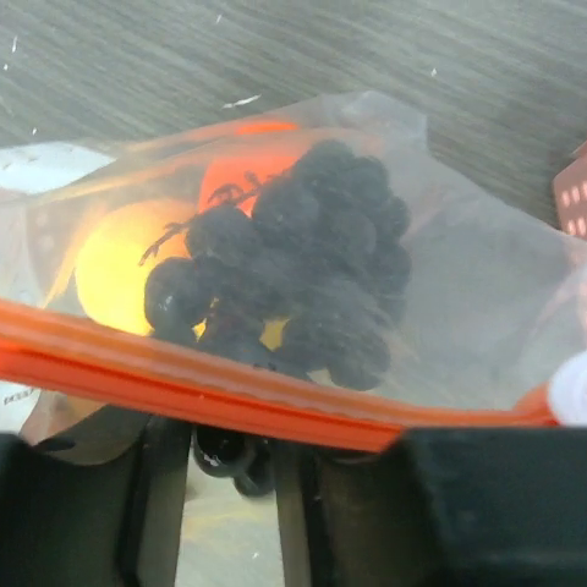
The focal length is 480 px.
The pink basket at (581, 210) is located 18.3 cm from the end effector's fingertips.
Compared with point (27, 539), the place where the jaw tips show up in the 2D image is higher.
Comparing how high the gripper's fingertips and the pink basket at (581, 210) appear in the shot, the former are lower.
